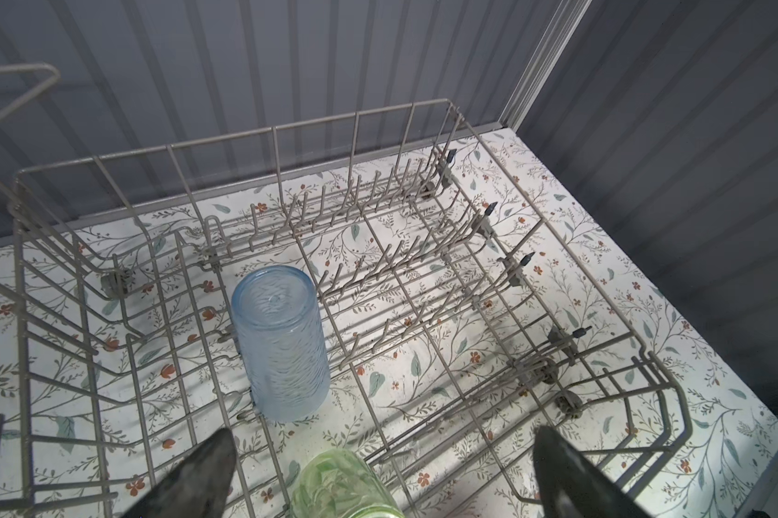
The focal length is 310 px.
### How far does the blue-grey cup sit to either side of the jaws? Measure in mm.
Left: 78 millimetres

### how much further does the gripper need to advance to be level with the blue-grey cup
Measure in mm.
131 millimetres

